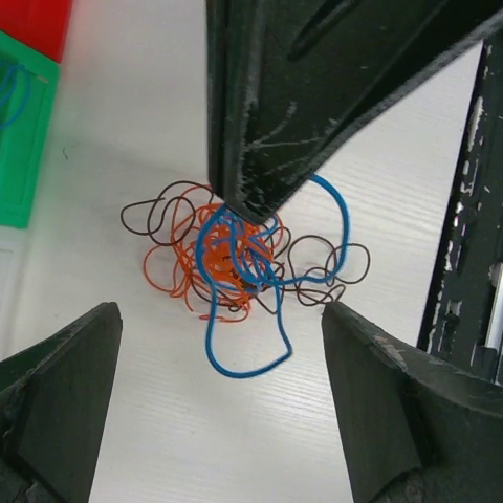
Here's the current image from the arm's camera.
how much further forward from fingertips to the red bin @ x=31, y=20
~23.1 cm

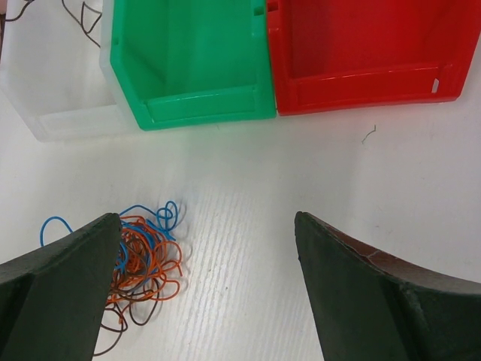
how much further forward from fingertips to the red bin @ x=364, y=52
~16.7 cm

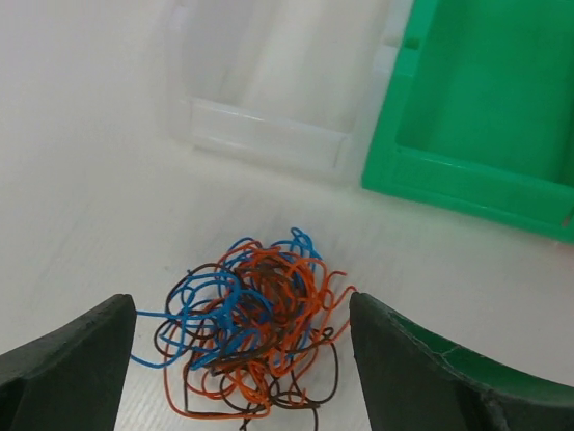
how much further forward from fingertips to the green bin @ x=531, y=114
~15.8 cm

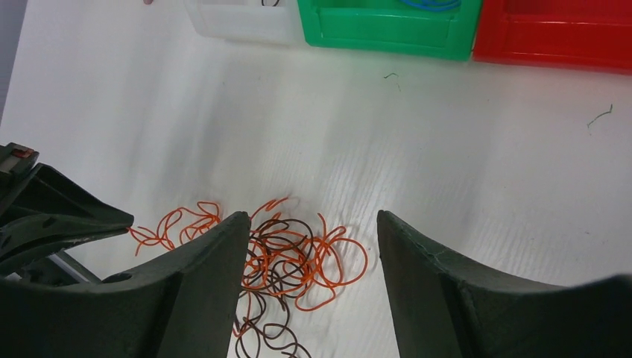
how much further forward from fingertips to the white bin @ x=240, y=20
~19.6 cm

